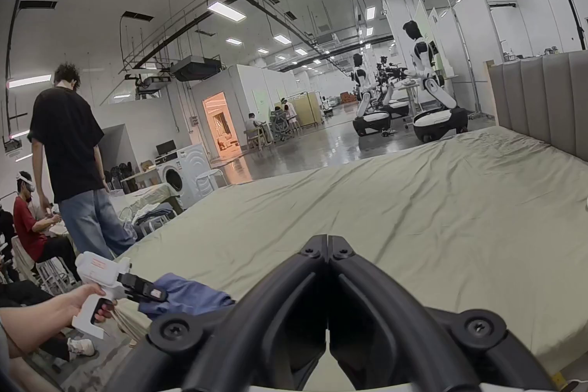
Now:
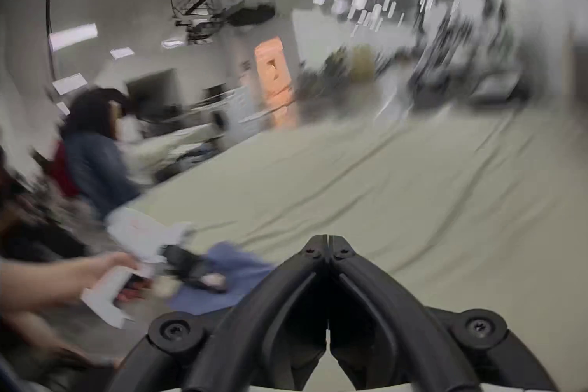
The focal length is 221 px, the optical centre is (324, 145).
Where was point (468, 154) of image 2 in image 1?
[404, 187]
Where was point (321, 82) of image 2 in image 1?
[269, 133]
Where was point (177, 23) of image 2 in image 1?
[127, 76]
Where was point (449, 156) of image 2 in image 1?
[388, 192]
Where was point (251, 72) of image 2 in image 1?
[200, 127]
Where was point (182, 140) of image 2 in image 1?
[143, 200]
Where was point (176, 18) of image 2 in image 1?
[126, 71]
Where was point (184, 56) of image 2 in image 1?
[133, 111]
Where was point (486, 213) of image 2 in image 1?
[420, 234]
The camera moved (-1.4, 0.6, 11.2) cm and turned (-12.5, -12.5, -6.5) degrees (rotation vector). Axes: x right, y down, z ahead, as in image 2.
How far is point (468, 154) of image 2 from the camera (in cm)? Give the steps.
Match in image 1: (404, 187)
Lens distortion: too large to triangulate
Depth by eye ≈ 70.2 cm
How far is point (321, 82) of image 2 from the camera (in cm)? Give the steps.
Match in image 1: (269, 133)
Lens distortion: small
Corrected for the turn = (269, 133) rotated by (12.5, 12.5, 6.5) degrees = (322, 81)
Parallax in x = 322 - 321 = 1 px, too small to triangulate
Depth by eye ≈ 752.7 cm
